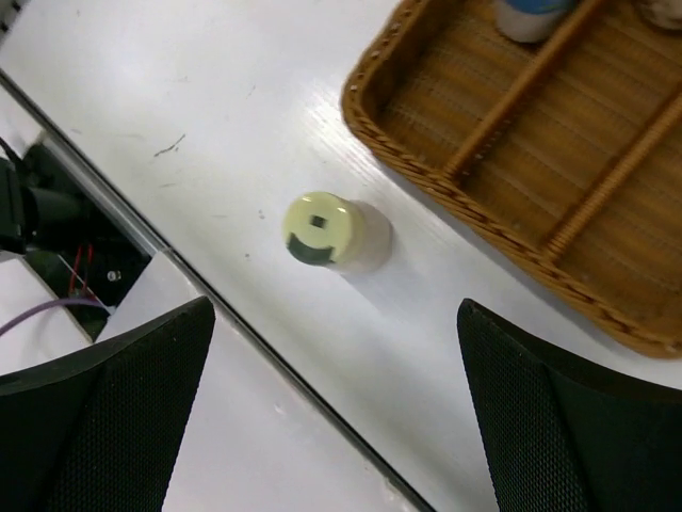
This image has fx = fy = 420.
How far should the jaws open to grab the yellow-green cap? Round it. around 0.05 m
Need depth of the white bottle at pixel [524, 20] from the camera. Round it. around 0.30 m
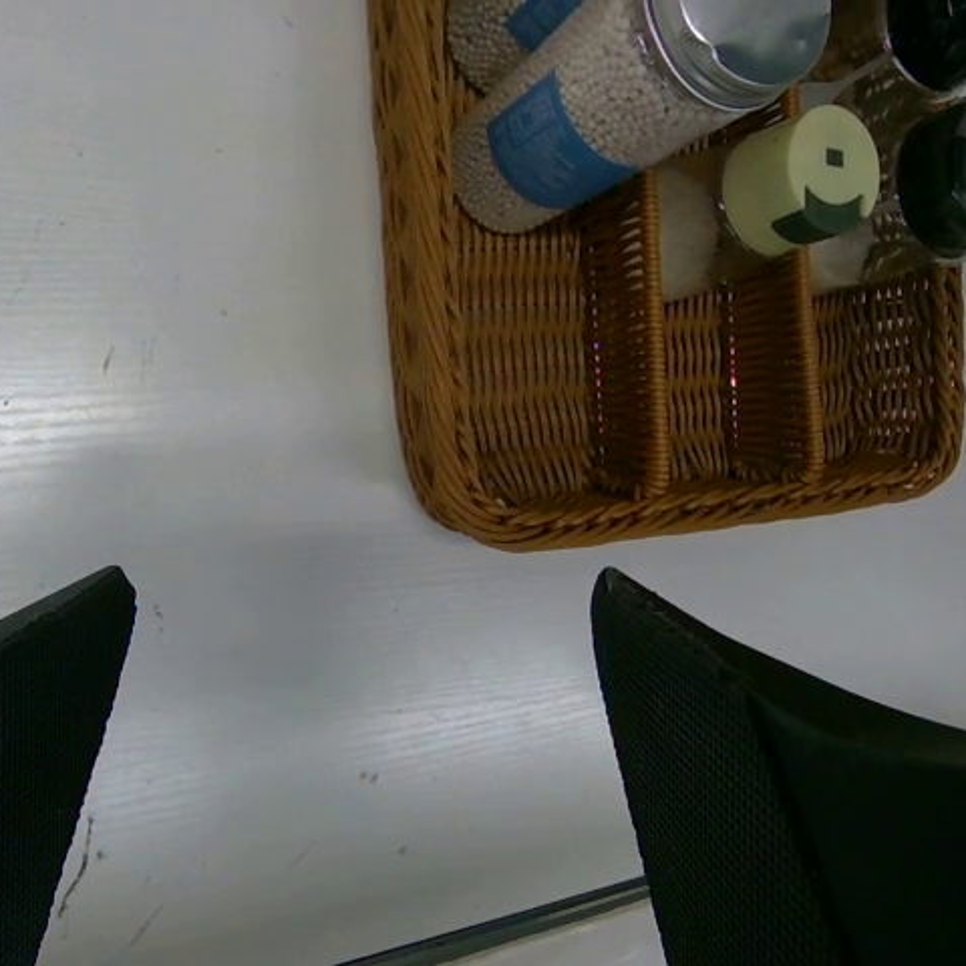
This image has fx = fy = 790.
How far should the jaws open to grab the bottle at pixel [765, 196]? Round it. around 0.05 m
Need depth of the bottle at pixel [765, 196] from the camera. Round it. around 0.29 m
